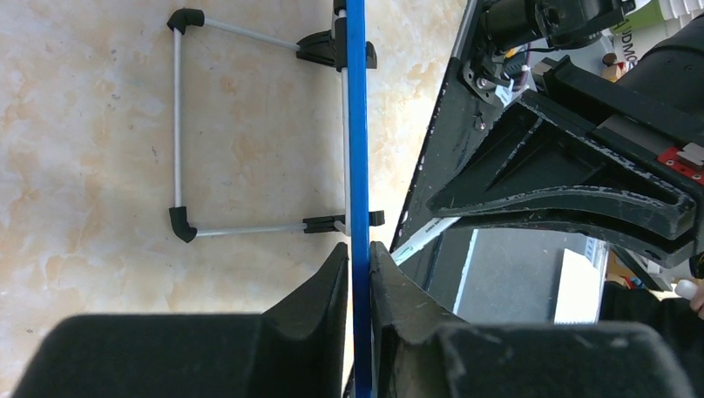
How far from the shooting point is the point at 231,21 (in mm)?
282

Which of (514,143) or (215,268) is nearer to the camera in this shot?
(514,143)

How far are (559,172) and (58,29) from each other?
0.288 metres

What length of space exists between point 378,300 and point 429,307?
0.048 ft

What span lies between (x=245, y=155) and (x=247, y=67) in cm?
6.8

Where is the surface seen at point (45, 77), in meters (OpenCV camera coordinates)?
(-0.174, -0.069, 0.216)

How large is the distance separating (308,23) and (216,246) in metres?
0.201

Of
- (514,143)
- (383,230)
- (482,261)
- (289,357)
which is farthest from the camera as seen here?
(482,261)

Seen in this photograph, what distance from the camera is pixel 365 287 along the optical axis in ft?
0.367

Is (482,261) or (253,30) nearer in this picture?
(253,30)

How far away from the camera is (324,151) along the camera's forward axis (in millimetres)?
334

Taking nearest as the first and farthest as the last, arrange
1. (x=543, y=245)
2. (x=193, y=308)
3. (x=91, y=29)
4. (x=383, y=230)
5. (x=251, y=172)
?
1. (x=91, y=29)
2. (x=193, y=308)
3. (x=251, y=172)
4. (x=383, y=230)
5. (x=543, y=245)

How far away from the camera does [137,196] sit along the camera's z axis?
0.799 ft

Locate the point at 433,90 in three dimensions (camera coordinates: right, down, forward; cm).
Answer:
(9.3, -12.4, 42.8)

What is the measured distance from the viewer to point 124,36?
240mm

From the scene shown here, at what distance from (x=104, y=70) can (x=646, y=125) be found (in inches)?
11.40

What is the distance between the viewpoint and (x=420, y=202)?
0.413 meters

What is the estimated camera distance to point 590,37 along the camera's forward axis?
397mm

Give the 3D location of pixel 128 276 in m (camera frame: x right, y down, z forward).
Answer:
(-0.142, 0.049, 0.240)

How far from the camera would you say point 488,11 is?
1.523 ft

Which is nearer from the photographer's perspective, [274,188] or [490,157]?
[490,157]

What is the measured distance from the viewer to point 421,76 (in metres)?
0.415

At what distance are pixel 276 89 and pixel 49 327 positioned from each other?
0.216m
